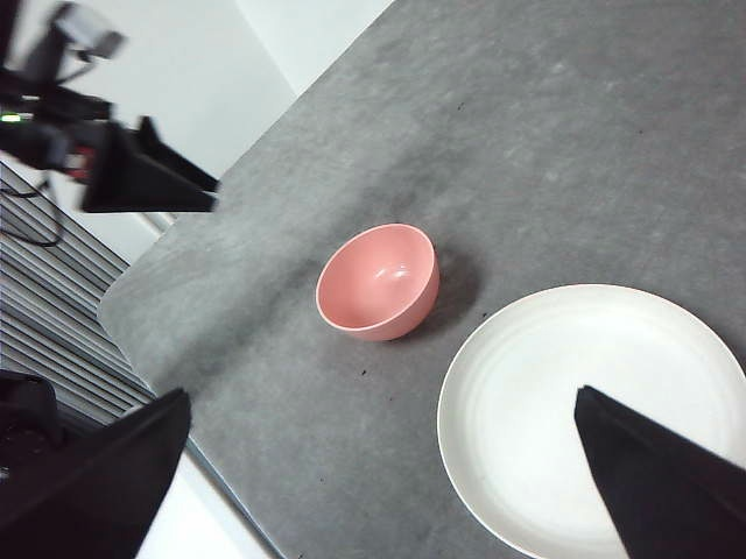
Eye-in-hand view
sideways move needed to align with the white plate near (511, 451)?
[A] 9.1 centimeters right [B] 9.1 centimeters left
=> A
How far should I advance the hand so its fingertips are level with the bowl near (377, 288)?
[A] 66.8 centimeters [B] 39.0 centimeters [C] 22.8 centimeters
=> B
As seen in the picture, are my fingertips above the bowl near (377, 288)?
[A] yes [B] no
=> B
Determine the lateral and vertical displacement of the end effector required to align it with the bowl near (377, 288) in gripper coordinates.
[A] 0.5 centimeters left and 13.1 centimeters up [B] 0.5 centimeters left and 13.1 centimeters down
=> B
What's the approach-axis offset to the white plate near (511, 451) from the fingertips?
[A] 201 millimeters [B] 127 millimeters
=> A
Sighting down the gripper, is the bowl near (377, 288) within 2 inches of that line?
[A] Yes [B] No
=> B
